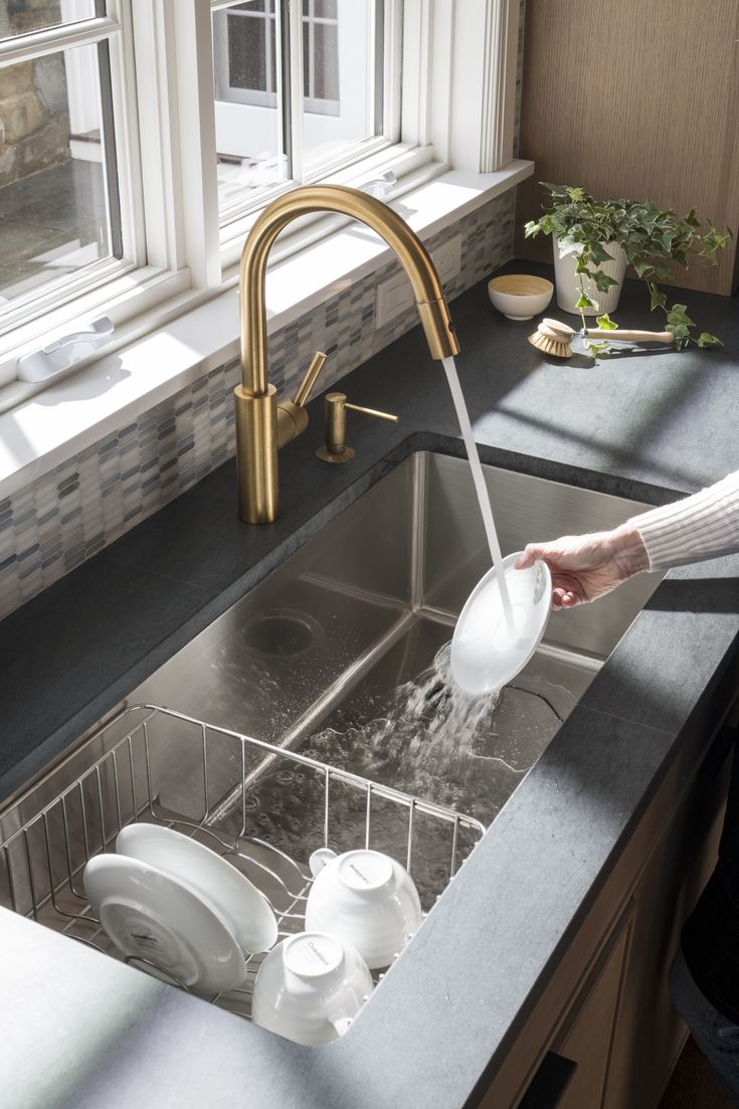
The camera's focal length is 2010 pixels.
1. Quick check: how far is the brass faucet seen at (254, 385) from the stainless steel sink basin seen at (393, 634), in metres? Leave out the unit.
0.45
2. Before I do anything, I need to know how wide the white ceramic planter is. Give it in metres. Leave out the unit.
0.12
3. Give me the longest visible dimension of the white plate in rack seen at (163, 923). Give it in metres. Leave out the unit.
0.18
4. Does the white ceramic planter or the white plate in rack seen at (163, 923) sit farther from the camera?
white ceramic planter
